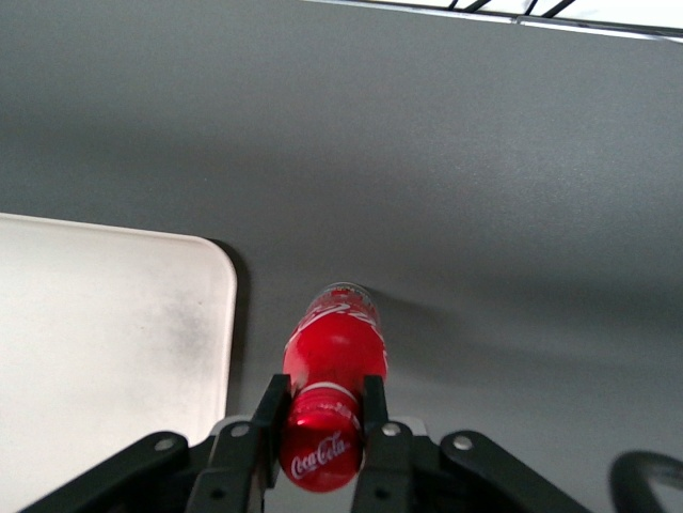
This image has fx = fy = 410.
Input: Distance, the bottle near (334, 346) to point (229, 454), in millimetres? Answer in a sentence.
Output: The actual distance between the bottle near (334, 346) and point (229, 454) is close to 79 millimetres.
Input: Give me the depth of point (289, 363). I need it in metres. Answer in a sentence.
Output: In camera coordinates, point (289, 363) has a depth of 0.173 metres.
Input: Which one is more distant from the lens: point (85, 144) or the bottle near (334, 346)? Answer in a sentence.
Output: Given point (85, 144) and the bottle near (334, 346), the farther one from the lens is point (85, 144).
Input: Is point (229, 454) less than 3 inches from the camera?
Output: No
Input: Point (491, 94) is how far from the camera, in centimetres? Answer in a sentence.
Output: Point (491, 94) has a depth from the camera of 29.2 centimetres.
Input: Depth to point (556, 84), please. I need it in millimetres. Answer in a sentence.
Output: Point (556, 84) lies at roughly 290 millimetres from the camera.
